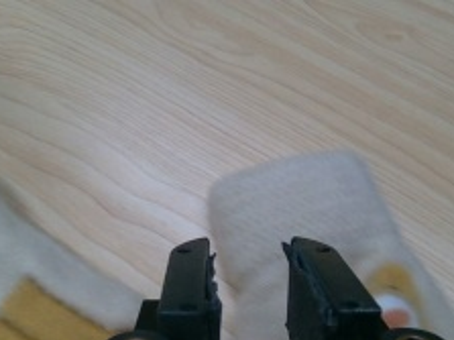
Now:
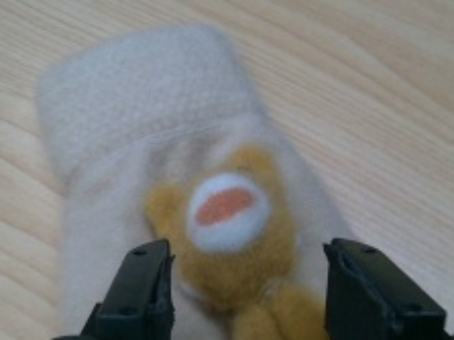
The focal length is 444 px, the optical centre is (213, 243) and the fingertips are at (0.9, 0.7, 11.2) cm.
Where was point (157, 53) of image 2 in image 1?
[317, 179]
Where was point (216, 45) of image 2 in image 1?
[360, 173]
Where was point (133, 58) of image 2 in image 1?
[298, 181]
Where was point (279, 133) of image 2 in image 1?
[411, 251]
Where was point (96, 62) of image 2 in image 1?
[267, 181]
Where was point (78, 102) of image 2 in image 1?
[253, 214]
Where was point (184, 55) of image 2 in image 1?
[337, 182]
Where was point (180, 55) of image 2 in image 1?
[334, 182]
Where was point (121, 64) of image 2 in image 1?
[288, 186]
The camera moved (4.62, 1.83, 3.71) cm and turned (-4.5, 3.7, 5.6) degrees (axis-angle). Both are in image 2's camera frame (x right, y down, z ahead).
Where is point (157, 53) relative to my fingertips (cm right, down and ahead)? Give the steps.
Match in image 1: (317, 179)
Lens distortion: small
Without the rotation = (317, 179) rotated by (4.5, -3.7, -5.6) degrees = (280, 135)
Disparity in x = 280 - 157 = 123 px
Pixels from centre = 280 - 213 = 67 px
Depth = (focal length * move right - pixels from centre * move ahead) / disparity = (444 * 4.62 - 67 * 3.71) / 123 = (2051.28 - 248.57) / 123 = 1802.71 / 123 = 14.7 cm
Right of the camera = (x - centre x) * depth / focal length = (157 - 213) * 14.7 / 444 = -1.9 cm
Down from the camera = (y - centre y) * depth / focal length = (53 - 243) * 14.7 / 444 = -6.3 cm
Offset = (right, down, depth) - fingertips = (-1.9, -6.3, 14.7) - (0.9, 0.7, 11.2) = (-2.8, -7.0, 3.5) cm
Is that point where the fingertips would close? no
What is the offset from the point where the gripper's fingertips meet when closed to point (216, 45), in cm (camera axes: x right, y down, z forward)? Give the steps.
Match in image 1: (360, 173)
Lens distortion: small
Without the rotation = (360, 173) rotated by (4.5, -3.7, -5.6) degrees = (322, 126)
Disparity in x = 322 - 216 = 106 px
Pixels from centre = 322 - 213 = 109 px
Depth = (focal length * move right - pixels from centre * move ahead) / disparity = (444 * 4.62 - 109 * 3.71) / 106 = (2051.28 - 404.39) / 106 = 1646.89 / 106 = 15.5 cm
Right of the camera = (x - centre x) * depth / focal length = (216 - 213) * 15.5 / 444 = 0.1 cm
Down from the camera = (y - centre y) * depth / focal length = (45 - 243) * 15.5 / 444 = -6.9 cm
Offset = (right, down, depth) - fingertips = (0.1, -6.9, 15.5) - (0.9, 0.7, 11.2) = (-0.8, -7.6, 4.3) cm
Is that point where the fingertips would close? no
